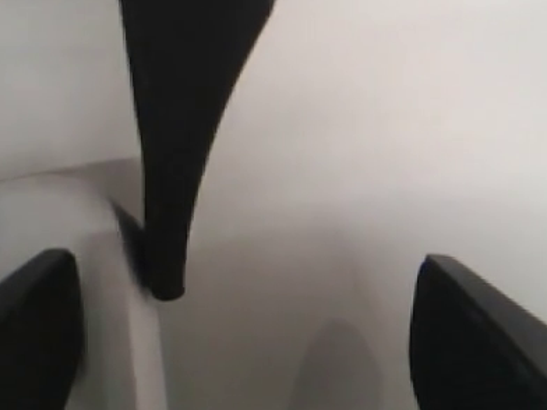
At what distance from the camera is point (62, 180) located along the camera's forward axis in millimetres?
139

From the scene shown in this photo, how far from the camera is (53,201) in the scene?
137mm

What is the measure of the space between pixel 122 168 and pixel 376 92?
0.07 metres

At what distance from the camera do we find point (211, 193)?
0.532 feet

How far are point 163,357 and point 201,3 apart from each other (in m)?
0.08

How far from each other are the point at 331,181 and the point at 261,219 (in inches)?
0.73

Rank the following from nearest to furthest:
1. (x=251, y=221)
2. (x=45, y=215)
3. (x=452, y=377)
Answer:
(x=452, y=377), (x=45, y=215), (x=251, y=221)

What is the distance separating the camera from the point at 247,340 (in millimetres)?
151

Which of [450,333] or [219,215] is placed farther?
[219,215]

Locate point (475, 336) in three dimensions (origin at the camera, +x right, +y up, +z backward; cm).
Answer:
(2.7, -1.8, -9.7)

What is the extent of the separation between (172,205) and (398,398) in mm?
62

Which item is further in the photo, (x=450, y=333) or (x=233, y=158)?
(x=233, y=158)

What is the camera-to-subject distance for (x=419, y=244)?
155mm

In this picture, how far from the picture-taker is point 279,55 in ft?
0.56

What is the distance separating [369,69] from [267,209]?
0.144 ft

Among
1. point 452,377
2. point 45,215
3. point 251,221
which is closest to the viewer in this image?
point 452,377

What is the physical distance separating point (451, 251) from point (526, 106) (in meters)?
0.04

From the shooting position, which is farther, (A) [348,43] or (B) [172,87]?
(A) [348,43]

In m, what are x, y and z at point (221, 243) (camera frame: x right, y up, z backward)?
(-0.012, -0.009, -0.158)

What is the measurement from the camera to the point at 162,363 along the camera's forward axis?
0.495ft

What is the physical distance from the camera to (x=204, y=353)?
0.495 feet

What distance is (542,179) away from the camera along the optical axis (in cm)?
15.8

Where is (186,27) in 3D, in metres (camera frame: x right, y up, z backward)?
(-0.013, 0.026, -0.099)
